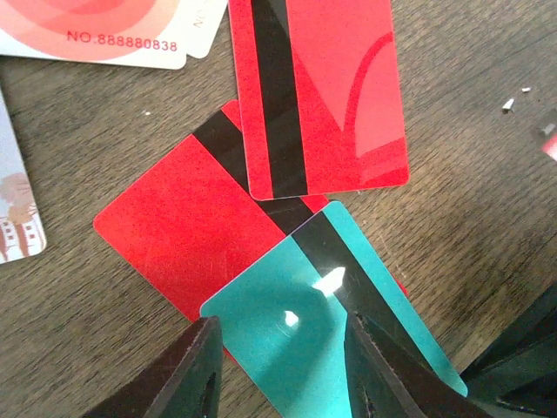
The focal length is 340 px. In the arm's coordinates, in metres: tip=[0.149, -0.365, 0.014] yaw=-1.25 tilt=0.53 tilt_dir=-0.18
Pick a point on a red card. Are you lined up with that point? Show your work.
Red card: at (165, 231)
Going straight down, the gripper lands at: (278, 329)
Error right in the image ≈ -0.032 m
Error up in the image ≈ 0.030 m
Image right, in the arm's axes = (cos(yaw), sin(yaw)) = (cos(-1.25), sin(-1.25)) = (0.315, -0.949)
Image up, in the arm's axes = (-sin(yaw), cos(yaw)) = (0.949, 0.315)
Move = error right · image right + error up · image up = -0.032 · (0.315, -0.949) + 0.030 · (0.949, 0.315) = (0.018, 0.040) m
Target = tip + move = (0.149, -0.365) + (0.018, 0.040) = (0.167, -0.325) m
Length of the move = √(0.018² + 0.040²) = 0.044 m
Lined up (within 0.02 m)? 0.044 ≥ 0.02, so no
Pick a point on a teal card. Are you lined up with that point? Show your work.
Teal card: at (261, 340)
Going straight down, the gripper lands at: (278, 329)
Error right in the image ≈ -0.005 m
Error up in the image ≈ -0.003 m
Image right, in the arm's axes = (cos(yaw), sin(yaw)) = (cos(-1.25), sin(-1.25)) = (0.315, -0.949)
Image up, in the arm's axes = (-sin(yaw), cos(yaw)) = (0.949, 0.315)
Move = error right · image right + error up · image up = -0.005 · (0.315, -0.949) + (-0.003) · (0.949, 0.315) = (-0.004, 0.004) m
Target = tip + move = (0.149, -0.365) + (-0.004, 0.004) = (0.145, -0.361) m
Length of the move = √((-0.004)² + 0.004²) = 0.006 m
Lined up (within 0.02 m)? 0.006 < 0.02, so yes
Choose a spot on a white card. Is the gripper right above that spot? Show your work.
White card: at (96, 26)
Going straight down, the gripper lands at: (278, 329)
Error right in the image ≈ -0.049 m
Error up in the image ≈ 0.084 m
Image right, in the arm's axes = (cos(yaw), sin(yaw)) = (cos(-1.25), sin(-1.25)) = (0.315, -0.949)
Image up, in the arm's axes = (-sin(yaw), cos(yaw)) = (0.949, 0.315)
Move = error right · image right + error up · image up = -0.049 · (0.315, -0.949) + 0.084 · (0.949, 0.315) = (0.064, 0.073) m
Target = tip + move = (0.149, -0.365) + (0.064, 0.073) = (0.213, -0.292) m
Length of the move = √(0.064² + 0.073²) = 0.097 m
Lined up (within 0.02 m)? 0.097 ≥ 0.02, so no
